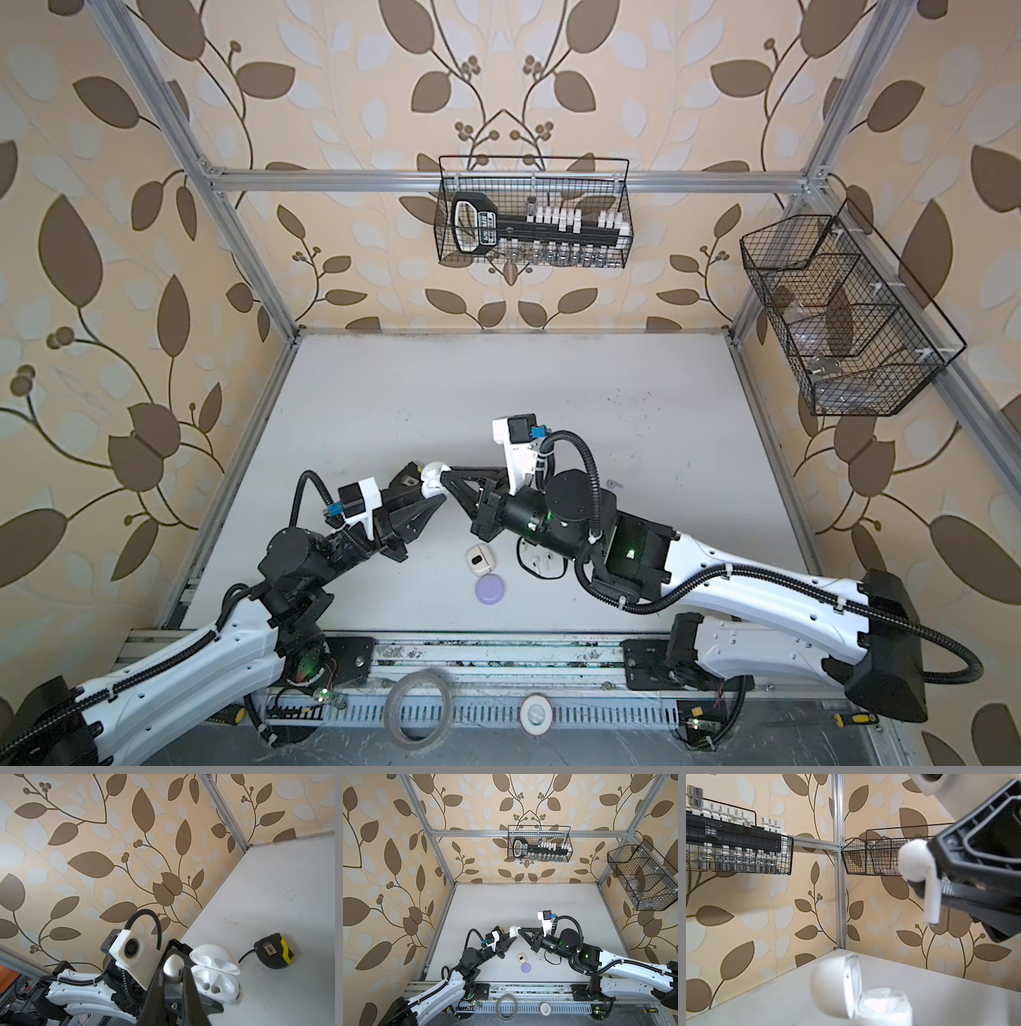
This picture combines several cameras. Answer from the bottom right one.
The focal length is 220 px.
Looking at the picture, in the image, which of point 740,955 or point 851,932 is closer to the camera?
point 740,955

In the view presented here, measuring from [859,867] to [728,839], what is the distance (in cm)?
49.4

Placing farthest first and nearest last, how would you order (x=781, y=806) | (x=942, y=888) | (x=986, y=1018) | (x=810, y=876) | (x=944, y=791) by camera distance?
(x=810, y=876)
(x=781, y=806)
(x=986, y=1018)
(x=944, y=791)
(x=942, y=888)

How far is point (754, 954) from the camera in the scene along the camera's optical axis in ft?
2.308

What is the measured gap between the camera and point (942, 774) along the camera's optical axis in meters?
0.152

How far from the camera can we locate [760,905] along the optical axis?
71.5 centimetres

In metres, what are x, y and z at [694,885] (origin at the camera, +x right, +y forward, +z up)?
(-0.373, 0.583, 0.030)

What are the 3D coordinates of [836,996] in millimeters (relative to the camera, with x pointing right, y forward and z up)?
(-6, 76, -32)

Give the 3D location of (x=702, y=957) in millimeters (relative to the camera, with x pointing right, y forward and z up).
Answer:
(-374, 600, -139)

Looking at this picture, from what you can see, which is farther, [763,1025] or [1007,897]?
[763,1025]

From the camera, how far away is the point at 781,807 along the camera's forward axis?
75.8cm

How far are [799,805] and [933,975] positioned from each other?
710mm

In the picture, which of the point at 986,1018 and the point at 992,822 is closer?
the point at 992,822

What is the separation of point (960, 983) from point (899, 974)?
193 mm

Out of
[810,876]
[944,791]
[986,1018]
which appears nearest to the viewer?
[944,791]

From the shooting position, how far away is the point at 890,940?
0.879m

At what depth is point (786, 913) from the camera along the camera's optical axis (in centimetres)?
79.0

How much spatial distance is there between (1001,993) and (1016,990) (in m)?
0.114

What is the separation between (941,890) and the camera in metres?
0.092

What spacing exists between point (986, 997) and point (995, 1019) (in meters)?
0.094

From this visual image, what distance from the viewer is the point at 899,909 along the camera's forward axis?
0.840 metres

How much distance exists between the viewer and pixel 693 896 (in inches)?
22.93

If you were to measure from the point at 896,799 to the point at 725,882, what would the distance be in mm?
603
